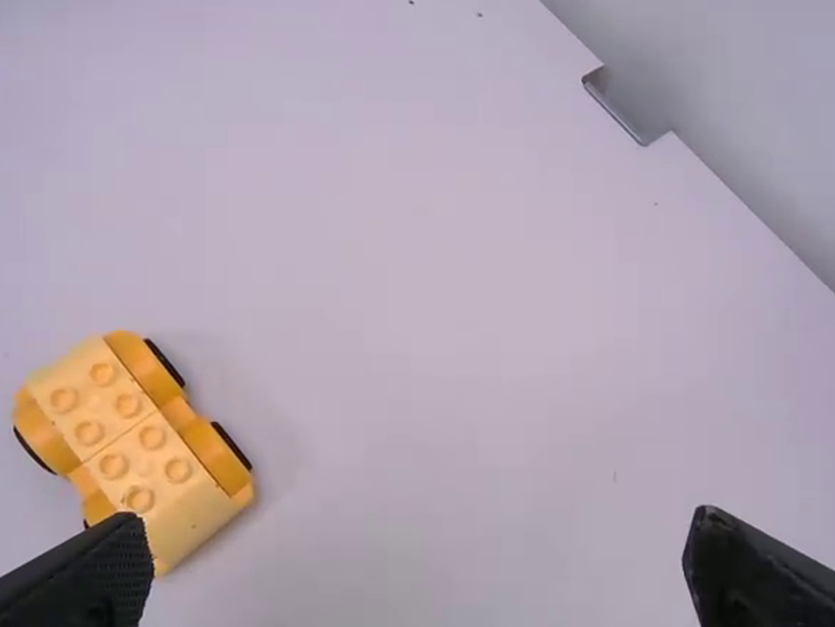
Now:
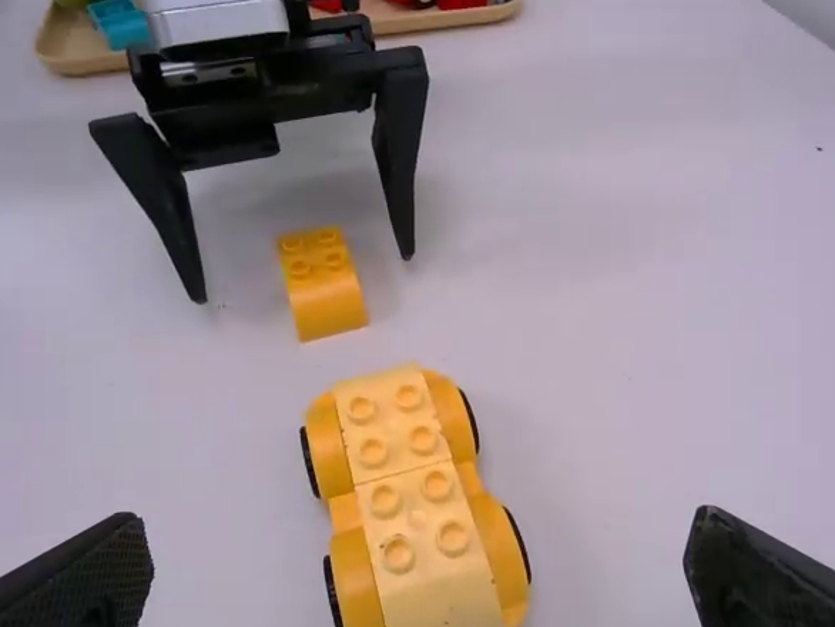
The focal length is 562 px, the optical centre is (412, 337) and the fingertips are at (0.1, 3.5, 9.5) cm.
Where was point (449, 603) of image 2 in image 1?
[190, 512]
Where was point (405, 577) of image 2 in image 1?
[151, 511]
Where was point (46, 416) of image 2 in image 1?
out of view
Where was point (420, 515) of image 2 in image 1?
[145, 464]
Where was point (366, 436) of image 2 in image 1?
[77, 421]
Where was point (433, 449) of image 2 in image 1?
[138, 409]
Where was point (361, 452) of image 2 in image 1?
[77, 435]
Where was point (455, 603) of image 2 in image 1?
[194, 511]
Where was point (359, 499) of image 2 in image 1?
[91, 472]
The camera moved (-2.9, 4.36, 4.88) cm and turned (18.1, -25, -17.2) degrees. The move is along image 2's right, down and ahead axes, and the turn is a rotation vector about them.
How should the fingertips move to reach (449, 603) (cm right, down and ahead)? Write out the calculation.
Match in image 1: (190, 512)
Lens distortion: small
With the camera's turn undone = (190, 512) rotated by (-18.1, 25, 17.2) degrees = (362, 661)
Shift in x = 362 − 449 = -87 px
Pixels from centre = 362 − 412 = -50 px
Depth = (focal length × move right − pixels from centre × move ahead) ÷ shift = (562 × (-2.9) − (-50) × 4.88) ÷ (-87) = (-1629.8 − (-244)) ÷ (-87) = -1385.8 ÷ (-87) = 15.9 cm
Right of the camera = (x − centre x) × depth ÷ focal length = (449 − 412) × 15.9 ÷ 562 = 1.0 cm
Down from the camera = (y − centre y) × depth ÷ focal length = (603 − 337) × 15.9 ÷ 562 = 7.5 cm
Offset = (right, down, depth) − fingertips = (1.0, 7.5, 15.9) − (0.1, 3.5, 9.5) = (0.9, 4.0, 6.4) cm
Between the fingers? no
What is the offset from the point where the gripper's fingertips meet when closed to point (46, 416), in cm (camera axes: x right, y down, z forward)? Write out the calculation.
Match in image 1: out of view, so can't triangulate
Depth ≈ 23.2 cm
Right of the camera ≈ -15.3 cm
Down from the camera ≈ 3.3 cm
Offset = (right, down, depth) − fingertips = (-15.3, 3.3, 23.2) − (0.1, 3.5, 9.5) = (-15.4, -0.2, 13.7) cm
Between the fingers? no
